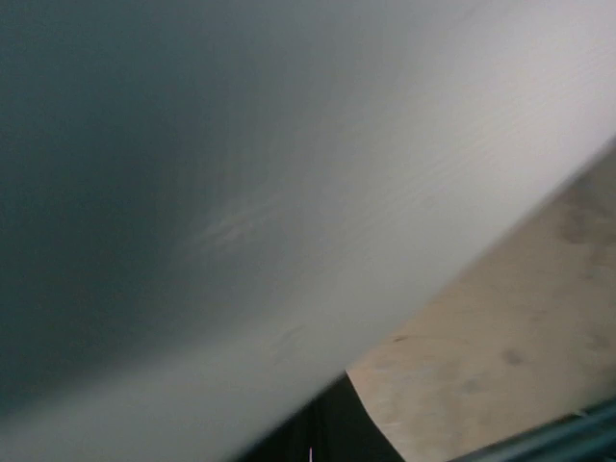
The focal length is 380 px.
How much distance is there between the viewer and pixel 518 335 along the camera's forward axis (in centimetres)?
33.4

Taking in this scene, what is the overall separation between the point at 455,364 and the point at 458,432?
0.050 metres

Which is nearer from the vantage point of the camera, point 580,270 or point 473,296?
point 473,296

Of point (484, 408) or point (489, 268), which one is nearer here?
point (484, 408)

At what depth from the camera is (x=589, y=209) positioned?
43.0 centimetres

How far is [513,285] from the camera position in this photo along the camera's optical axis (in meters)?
0.346

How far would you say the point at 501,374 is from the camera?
0.315 m

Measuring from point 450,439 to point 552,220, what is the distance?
0.253 m

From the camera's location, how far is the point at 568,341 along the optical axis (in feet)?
1.183

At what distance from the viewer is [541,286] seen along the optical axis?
1.189 feet

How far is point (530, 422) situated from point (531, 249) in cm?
15.7

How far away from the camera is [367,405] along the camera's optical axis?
0.845 feet

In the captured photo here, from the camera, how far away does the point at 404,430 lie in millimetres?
265

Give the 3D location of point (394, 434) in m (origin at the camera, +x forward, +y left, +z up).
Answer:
(0.261, -0.059, -0.142)

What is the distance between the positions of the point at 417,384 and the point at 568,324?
19.7 centimetres

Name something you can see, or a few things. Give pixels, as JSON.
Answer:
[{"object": "blurred white shell", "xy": [241, 192]}]

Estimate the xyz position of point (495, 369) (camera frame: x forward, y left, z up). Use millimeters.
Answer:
(314, -156, -116)

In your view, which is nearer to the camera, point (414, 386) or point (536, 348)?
point (414, 386)
